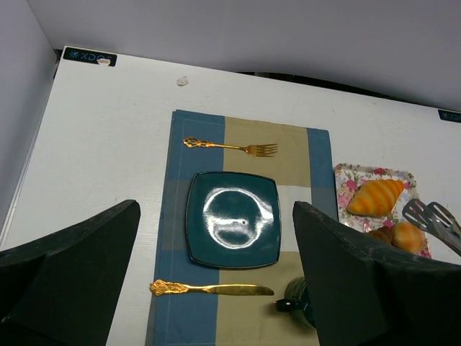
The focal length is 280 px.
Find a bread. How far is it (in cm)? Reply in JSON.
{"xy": [375, 198], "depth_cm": 59.6}
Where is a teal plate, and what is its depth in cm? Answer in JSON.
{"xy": [233, 213], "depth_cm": 54.0}
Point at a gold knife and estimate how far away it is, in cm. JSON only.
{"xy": [160, 287], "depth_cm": 49.2}
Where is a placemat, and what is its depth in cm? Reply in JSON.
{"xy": [197, 320], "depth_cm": 48.6}
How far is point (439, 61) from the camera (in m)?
0.654
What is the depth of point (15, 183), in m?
0.517
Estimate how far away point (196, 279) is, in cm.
50.8
